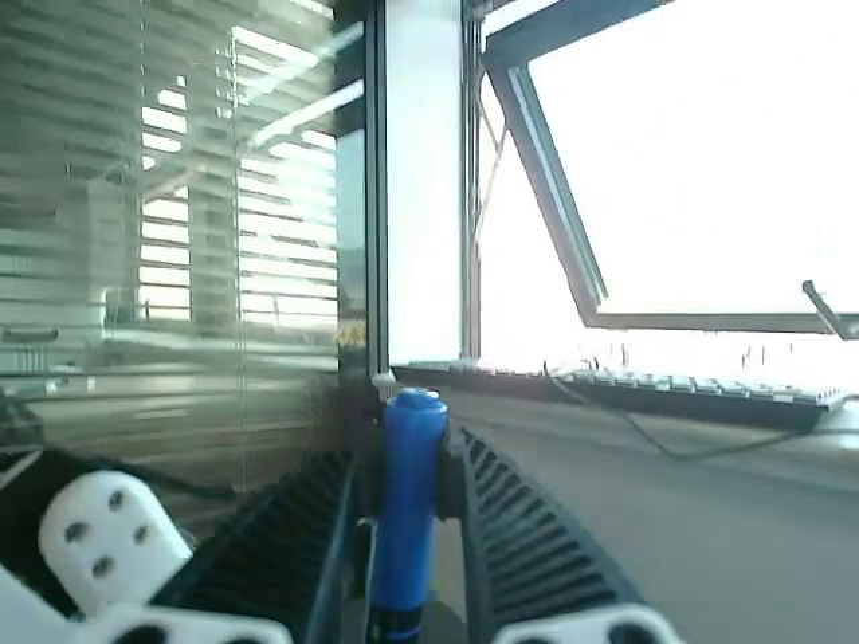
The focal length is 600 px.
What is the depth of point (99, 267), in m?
0.64
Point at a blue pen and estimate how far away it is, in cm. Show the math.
Pixel: (404, 517)
Opposite edges: (379, 514), (434, 519)
Size in the image = √((434 - 379)² + (519 - 514)²) = 55 px
Actual size ≈ 1.2 cm
Distance from the camera = focal length × actual size / size in the image = 600 × 1.2 / 55 = 13.1 cm
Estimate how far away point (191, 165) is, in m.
0.70
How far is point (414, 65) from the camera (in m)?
0.87
